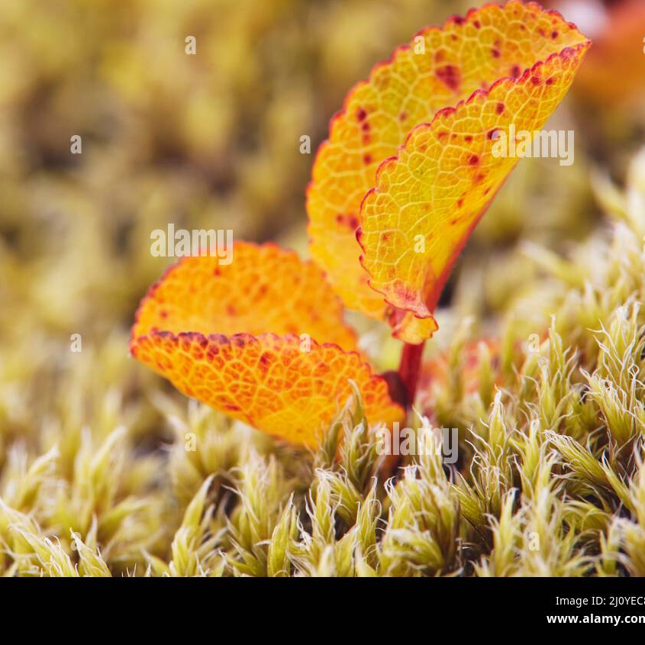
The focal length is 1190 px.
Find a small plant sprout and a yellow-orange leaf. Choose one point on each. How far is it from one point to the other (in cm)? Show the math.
Small plant sprout: at (364, 230), depth ≈ 7.0 cm
Yellow-orange leaf: at (462, 149), depth ≈ 6.9 cm
Gap across the image ≈ 0.7 cm
Depth gap = 7.0 - 6.9 = 0.1 cm
Straight-line distance = sqrt(gap across the image^2 + depth gap^2) = sqrt(0.7^2 + 0.1^2) = 0.7 cm
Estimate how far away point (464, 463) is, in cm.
7.9
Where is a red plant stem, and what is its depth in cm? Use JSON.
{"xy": [410, 369], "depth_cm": 7.8}
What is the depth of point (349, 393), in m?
0.075
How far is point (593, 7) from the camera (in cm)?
10.2
